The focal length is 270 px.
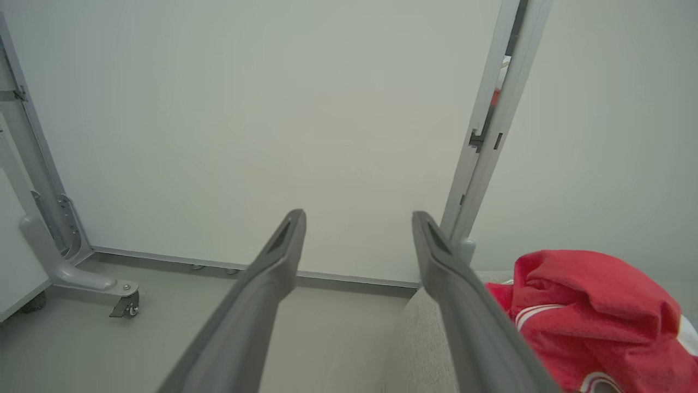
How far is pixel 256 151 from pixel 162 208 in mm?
298

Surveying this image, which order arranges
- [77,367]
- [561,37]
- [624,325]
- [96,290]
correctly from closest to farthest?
[624,325] < [561,37] < [77,367] < [96,290]

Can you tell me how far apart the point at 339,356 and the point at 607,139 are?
0.745m

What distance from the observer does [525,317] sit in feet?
0.865

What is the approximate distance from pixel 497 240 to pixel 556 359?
44.1 cm

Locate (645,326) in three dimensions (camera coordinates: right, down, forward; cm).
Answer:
(22.9, 8.5, 19.8)

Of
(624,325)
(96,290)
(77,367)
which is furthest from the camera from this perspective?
(96,290)

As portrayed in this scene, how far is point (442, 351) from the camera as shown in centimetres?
29.5

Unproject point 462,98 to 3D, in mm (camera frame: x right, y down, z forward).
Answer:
(220, -232, 532)

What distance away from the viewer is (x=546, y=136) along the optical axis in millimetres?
547

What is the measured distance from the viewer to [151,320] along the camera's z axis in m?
0.677

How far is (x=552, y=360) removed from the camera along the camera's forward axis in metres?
0.252

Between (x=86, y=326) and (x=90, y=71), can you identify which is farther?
(x=86, y=326)

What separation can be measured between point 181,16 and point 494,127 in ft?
2.049

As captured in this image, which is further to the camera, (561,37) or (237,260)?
(237,260)

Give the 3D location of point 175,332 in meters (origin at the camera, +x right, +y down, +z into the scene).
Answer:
(-0.429, 0.284, 0.656)

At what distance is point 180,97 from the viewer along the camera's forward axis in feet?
1.774

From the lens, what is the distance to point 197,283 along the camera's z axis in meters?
0.810

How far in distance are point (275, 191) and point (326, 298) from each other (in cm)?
35.3

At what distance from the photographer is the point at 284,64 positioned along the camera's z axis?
511 millimetres

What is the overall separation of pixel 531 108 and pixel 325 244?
21.00 inches

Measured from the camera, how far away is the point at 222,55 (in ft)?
1.656
